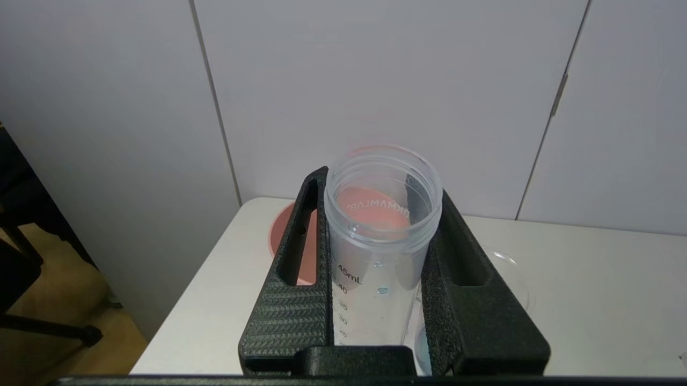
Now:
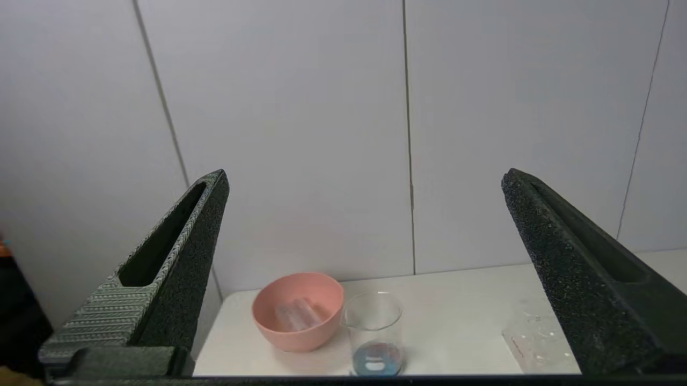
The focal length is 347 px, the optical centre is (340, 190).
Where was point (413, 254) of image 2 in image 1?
[520, 191]
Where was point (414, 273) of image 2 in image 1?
[515, 218]
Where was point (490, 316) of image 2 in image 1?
[643, 311]
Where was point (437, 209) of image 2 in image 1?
[589, 125]
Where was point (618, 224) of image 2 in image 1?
out of view
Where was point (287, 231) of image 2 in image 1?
[337, 125]
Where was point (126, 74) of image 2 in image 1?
out of view
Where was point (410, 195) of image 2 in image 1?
[551, 95]
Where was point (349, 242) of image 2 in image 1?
[427, 156]
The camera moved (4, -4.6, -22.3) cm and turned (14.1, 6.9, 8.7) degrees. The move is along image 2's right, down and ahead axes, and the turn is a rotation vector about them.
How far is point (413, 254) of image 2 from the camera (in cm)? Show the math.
Same point in image 1: (520, 191)
Lens distortion: small
Corrected for the turn = (520, 191) rotated by (-14.1, -6.9, -8.7) degrees = (478, 252)
Disparity in x = 478 - 413 = 65 px
Pixels from centre = 478 - 340 = 138 px
Depth = (focal length * move right - pixels from centre * move ahead) / disparity = (347 * 4 - 138 * (-22.3)) / 65 = (1388 - (-3077.4)) / 65 = 4465.4 / 65 = 68.7 cm
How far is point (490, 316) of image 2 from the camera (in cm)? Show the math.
Same point in image 1: (643, 311)
Lens distortion: small
Corrected for the turn = (643, 311) rotated by (-14.1, -6.9, -8.7) degrees = (622, 352)
Disparity in x = 622 - 490 = 132 px
Pixels from centre = 622 - 340 = 282 px
Depth = (focal length * move right - pixels from centre * move ahead) / disparity = (347 * 4 - 282 * (-22.3)) / 132 = (1388 - (-6288.6)) / 132 = 7676.6 / 132 = 58.2 cm
